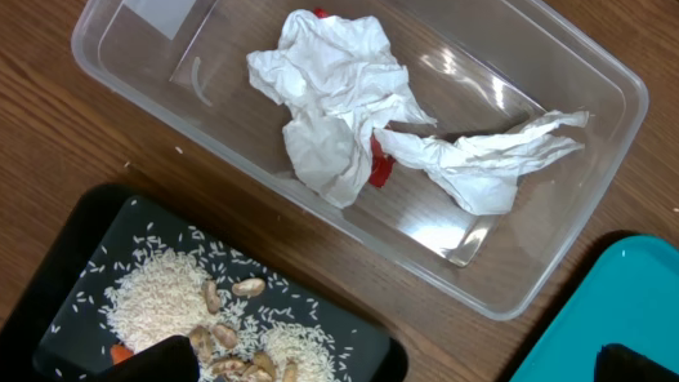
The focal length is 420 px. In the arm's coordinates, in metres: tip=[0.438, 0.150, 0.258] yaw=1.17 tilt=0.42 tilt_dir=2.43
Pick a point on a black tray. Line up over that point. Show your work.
Black tray: pixel (62, 341)
Where the gripper would land: (355, 238)
Offset right in the image ≈ -0.230 m
Offset up in the image ≈ -0.085 m
Image right, in the arm's axes = (cos(yaw), sin(yaw)) = (cos(1.17), sin(1.17)) = (0.390, 0.921)
Image up, in the arm's axes = (-sin(yaw), cos(yaw)) = (-0.921, 0.390)
Move = offset right * image right + offset up * image up = -0.230 * (0.390, 0.921) + (-0.085) * (-0.921, 0.390) = (-0.011, -0.245) m
Goal = tip + move = (0.438, 0.150) + (-0.011, -0.245) = (0.427, -0.095) m
Distance to move = sqrt((-0.011)^2 + (-0.245)^2) = 0.245 m
Already lined up (within 0.02 m)? 0.245 >= 0.02, so no
